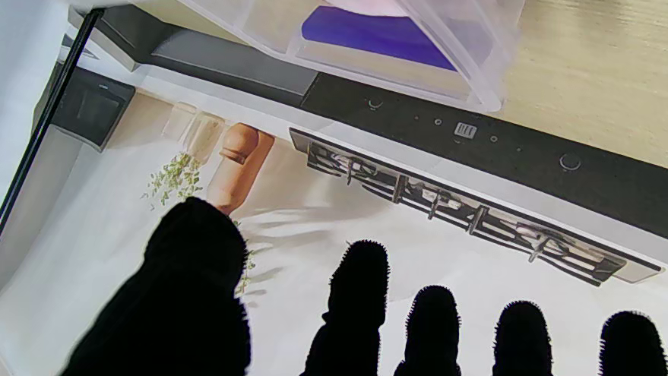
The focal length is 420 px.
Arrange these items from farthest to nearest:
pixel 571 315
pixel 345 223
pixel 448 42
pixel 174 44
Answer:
1. pixel 174 44
2. pixel 345 223
3. pixel 571 315
4. pixel 448 42

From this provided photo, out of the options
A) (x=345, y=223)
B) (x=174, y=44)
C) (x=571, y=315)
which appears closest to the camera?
(x=571, y=315)

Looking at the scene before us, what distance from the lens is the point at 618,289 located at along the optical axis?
15.19 inches

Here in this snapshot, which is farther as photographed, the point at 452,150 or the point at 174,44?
the point at 174,44

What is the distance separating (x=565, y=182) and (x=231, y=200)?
457mm

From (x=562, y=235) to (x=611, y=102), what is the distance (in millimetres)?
189

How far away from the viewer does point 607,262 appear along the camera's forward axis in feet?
1.31

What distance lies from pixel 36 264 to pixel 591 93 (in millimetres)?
932

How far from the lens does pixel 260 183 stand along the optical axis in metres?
0.62

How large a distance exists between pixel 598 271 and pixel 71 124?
36.97 inches

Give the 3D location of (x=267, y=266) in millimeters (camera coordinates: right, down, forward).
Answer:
(-90, 109, 581)

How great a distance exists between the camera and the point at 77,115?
876mm

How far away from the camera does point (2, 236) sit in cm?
88.7

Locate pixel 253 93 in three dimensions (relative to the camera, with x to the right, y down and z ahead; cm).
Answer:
(-12.2, -14.6, 67.6)

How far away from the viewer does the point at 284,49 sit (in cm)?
33.6

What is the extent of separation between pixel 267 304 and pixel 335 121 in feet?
0.88

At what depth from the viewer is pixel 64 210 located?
821 millimetres

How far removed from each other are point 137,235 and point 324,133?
365 mm

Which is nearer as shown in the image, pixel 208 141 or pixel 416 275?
pixel 416 275

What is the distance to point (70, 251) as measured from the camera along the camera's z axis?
2.574ft

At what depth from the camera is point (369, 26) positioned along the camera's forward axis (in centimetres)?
28.9

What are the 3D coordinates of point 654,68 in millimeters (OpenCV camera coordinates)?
(180, -67, 219)

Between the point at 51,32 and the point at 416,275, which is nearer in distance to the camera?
the point at 416,275
